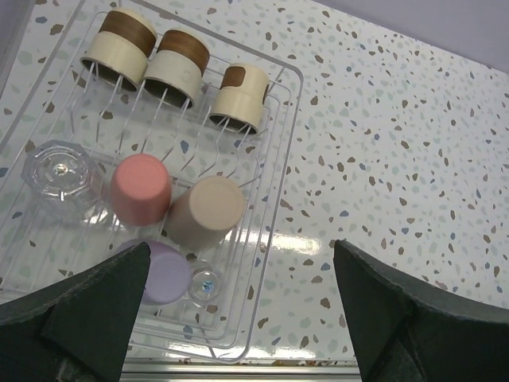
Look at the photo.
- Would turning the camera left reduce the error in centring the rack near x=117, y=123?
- yes
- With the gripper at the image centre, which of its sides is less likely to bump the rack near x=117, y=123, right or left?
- right
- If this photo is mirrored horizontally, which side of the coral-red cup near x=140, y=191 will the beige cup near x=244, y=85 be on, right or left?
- left
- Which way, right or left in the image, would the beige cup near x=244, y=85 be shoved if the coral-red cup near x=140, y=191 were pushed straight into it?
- right
